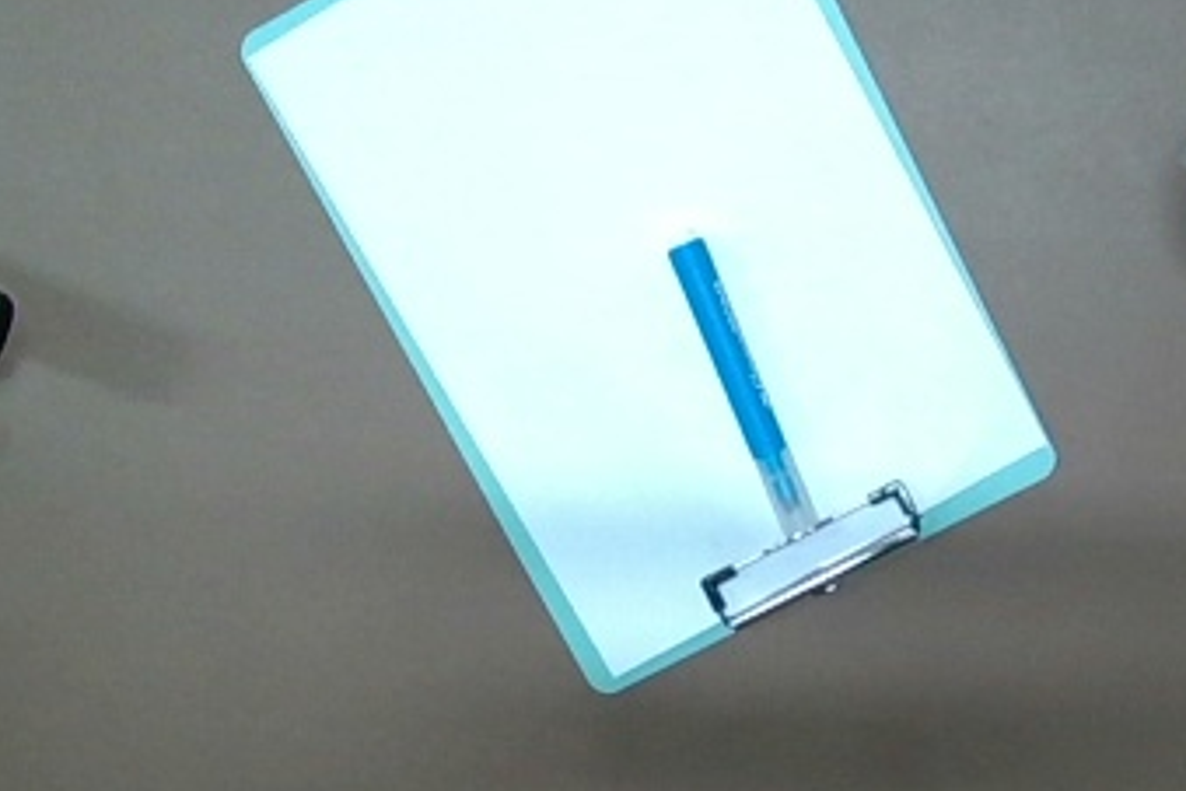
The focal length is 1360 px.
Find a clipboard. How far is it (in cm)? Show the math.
Location: (533, 99)
Edge pixels: (420, 379), (891, 118)
Span in the image = √((891 - 420)² + (379 - 118)²) = 538 px
Real span ≈ 22.2 cm
Depth = focal length · real span / span in the image = 1360 · 22.2 / 538 = 56.1 cm
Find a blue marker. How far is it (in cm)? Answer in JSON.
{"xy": [729, 376], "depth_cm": 55.1}
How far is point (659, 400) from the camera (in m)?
0.567
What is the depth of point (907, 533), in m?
0.567
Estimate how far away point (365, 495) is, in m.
0.578
